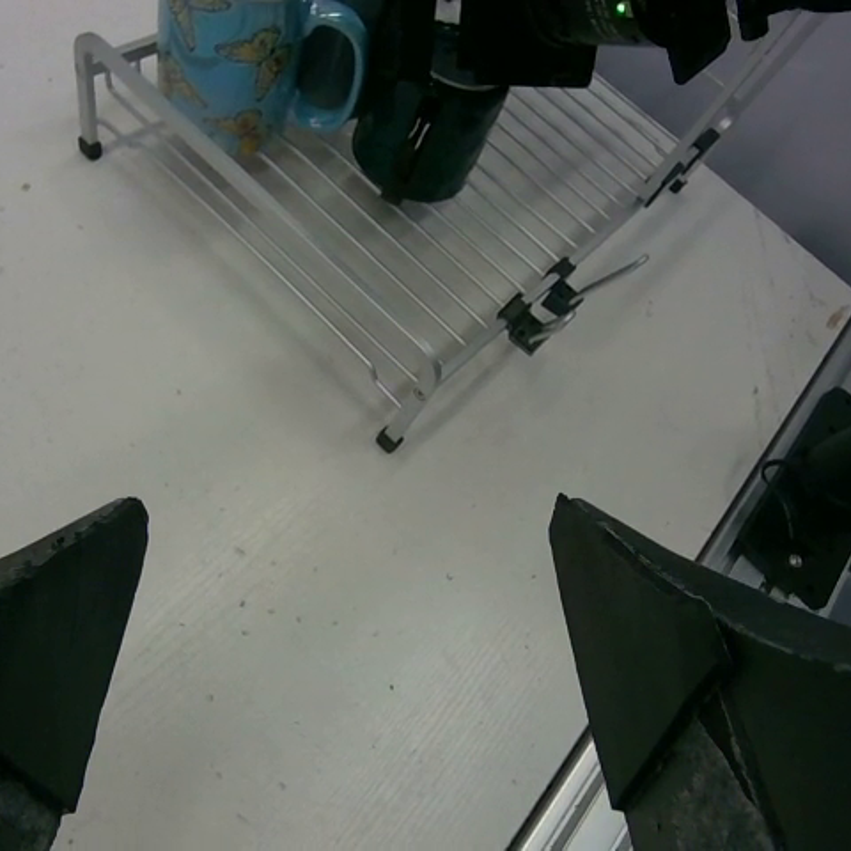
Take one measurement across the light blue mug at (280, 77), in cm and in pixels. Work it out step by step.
True span ≈ 12.4 cm
Edges: (160, 77), (362, 77)
Span in pixels = 362 - 160 = 202 px
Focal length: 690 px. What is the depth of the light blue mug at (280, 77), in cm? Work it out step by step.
Distance = focal length * true span / span in pixels = 690 * 12.4 / 202 = 42.4 cm
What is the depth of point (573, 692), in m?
0.405
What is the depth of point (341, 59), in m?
0.424
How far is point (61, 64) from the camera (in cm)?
51.4
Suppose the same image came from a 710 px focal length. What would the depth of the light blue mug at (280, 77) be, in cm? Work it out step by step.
Distance = focal length * true span / span in pixels = 710 * 12.4 / 202 = 43.6 cm
